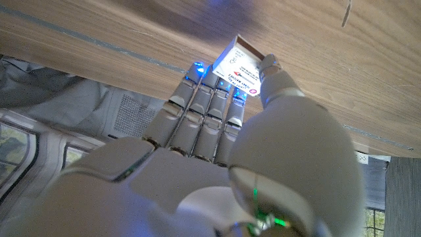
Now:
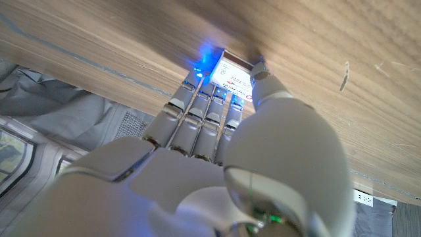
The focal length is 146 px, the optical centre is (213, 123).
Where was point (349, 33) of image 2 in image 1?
out of view
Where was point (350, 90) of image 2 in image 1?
[352, 24]
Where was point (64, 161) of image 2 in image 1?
[69, 148]
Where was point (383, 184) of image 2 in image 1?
[379, 138]
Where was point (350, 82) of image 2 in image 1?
[352, 13]
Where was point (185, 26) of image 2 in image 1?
out of view
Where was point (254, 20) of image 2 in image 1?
out of view
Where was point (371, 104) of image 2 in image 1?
[373, 38]
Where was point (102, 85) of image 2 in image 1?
[95, 65]
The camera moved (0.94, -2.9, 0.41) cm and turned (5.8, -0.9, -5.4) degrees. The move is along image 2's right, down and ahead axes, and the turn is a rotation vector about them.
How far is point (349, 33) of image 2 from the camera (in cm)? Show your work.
In image 1: out of view, so can't triangulate
Depth ≈ 9.1 cm
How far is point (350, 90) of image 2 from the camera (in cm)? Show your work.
In image 1: (352, 24)
Lens distortion: small, but non-square pixels can throw off triangulation
Depth ≈ 13.4 cm
